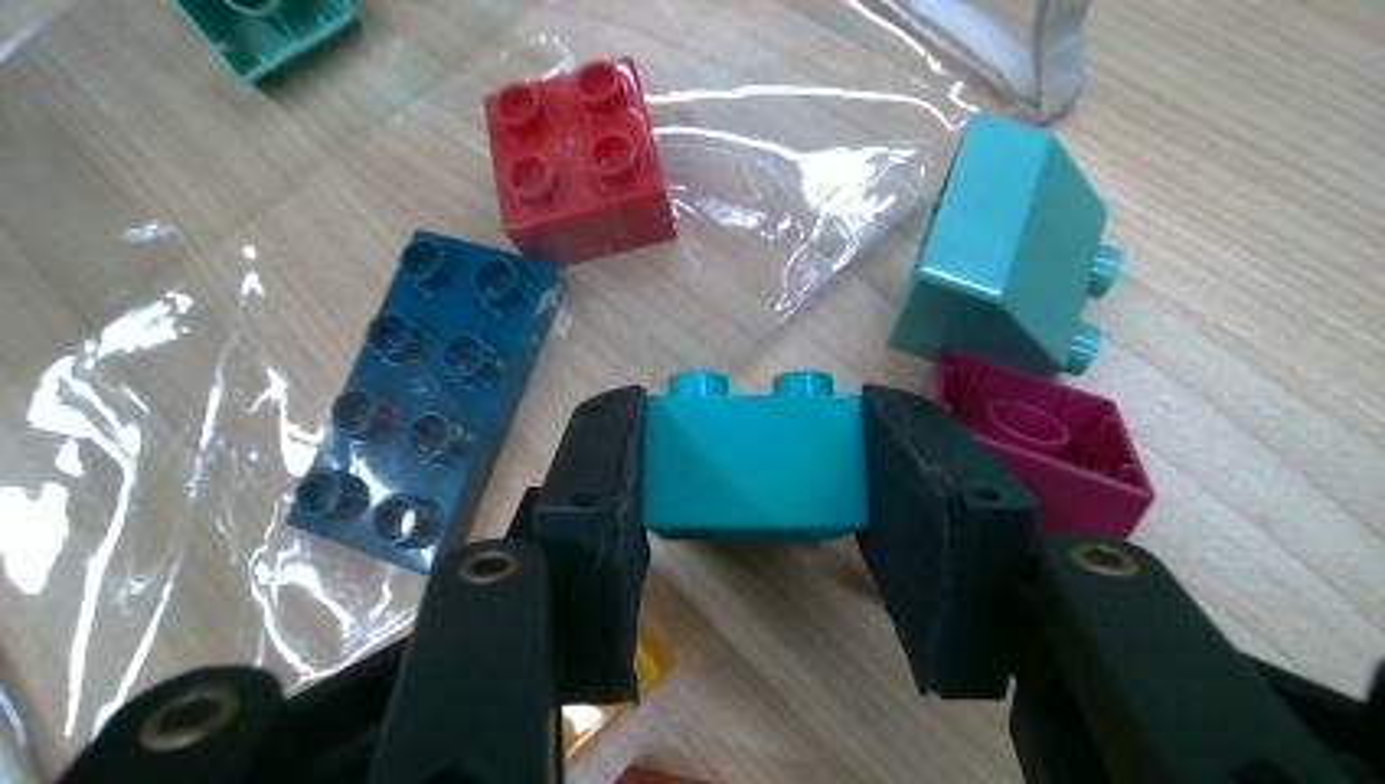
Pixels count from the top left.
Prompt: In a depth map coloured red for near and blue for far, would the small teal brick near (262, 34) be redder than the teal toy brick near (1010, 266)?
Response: No.

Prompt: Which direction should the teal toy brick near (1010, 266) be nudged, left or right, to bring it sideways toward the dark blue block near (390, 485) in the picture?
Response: Left.

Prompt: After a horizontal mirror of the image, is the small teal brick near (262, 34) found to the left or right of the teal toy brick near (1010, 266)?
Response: Right.

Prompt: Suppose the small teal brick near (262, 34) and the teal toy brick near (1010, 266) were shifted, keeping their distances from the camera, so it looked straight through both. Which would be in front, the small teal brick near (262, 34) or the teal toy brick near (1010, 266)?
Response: The teal toy brick.

